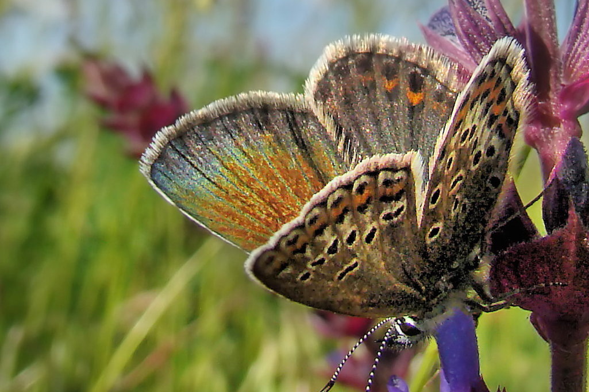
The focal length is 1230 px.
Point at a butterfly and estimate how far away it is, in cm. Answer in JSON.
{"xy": [358, 177], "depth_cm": 5.1}
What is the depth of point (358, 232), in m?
0.052
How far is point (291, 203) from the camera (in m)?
0.055
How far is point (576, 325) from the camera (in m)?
0.047
